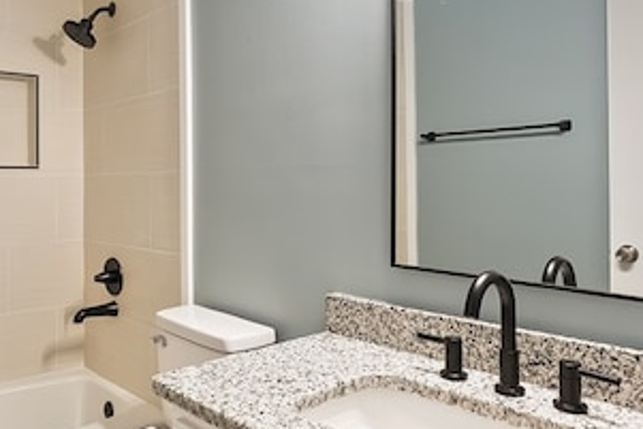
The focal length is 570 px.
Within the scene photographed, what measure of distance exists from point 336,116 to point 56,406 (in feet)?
5.85

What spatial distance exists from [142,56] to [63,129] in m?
0.57

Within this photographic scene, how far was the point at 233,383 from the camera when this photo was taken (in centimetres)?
112

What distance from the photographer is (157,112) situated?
207 centimetres

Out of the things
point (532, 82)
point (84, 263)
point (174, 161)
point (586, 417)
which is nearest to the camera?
point (586, 417)

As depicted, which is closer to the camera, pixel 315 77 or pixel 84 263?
pixel 315 77

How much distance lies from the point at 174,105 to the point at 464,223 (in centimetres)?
113

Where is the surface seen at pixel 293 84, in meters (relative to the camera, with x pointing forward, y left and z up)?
(1.64, 0.09, 0.37)

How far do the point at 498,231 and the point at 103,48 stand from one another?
1.79m

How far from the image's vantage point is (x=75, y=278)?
2442mm

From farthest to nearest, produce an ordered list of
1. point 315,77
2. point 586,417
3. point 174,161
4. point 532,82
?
point 174,161 → point 315,77 → point 532,82 → point 586,417

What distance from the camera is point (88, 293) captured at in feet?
8.06

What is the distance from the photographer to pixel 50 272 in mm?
2356

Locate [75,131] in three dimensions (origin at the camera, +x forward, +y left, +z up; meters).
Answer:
(2.42, 1.12, 0.38)

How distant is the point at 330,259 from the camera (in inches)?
62.9

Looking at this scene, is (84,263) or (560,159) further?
(84,263)

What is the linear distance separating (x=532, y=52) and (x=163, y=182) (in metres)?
1.30

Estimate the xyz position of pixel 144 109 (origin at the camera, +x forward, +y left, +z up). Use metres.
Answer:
(2.13, 0.70, 0.41)

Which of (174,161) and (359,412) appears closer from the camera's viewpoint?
(359,412)

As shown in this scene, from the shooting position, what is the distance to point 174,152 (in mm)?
2003

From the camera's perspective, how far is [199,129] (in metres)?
1.94

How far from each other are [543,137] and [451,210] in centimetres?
24

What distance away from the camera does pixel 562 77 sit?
1236 mm
